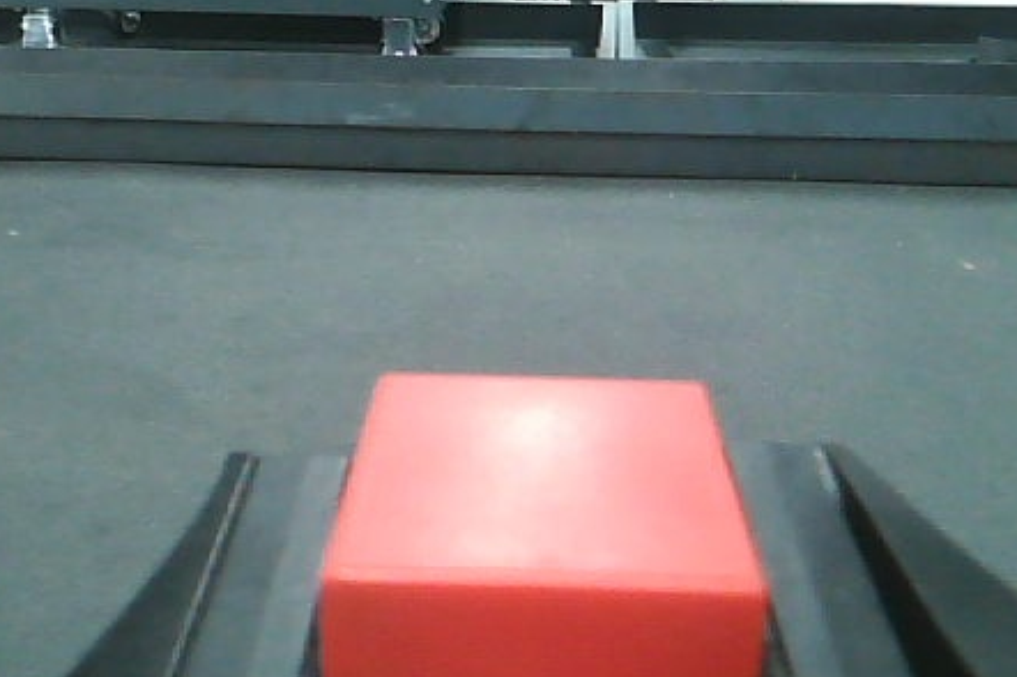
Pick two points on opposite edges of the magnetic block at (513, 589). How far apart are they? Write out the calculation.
True size ≈ 3.3 cm
Edge pixels: (320, 589), (769, 589)
Apparent size = 769 − 320 = 449 px
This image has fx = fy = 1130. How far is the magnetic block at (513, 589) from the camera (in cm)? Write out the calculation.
Depth = focal length × true size ÷ apparent size = 1130 × 3.3 ÷ 449 = 8.3 cm
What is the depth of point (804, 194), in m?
0.931
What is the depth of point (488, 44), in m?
1.825
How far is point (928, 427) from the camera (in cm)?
60.0
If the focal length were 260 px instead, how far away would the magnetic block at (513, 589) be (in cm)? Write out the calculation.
Depth = focal length × true size ÷ apparent size = 260 × 3.3 ÷ 449 = 1.9 cm
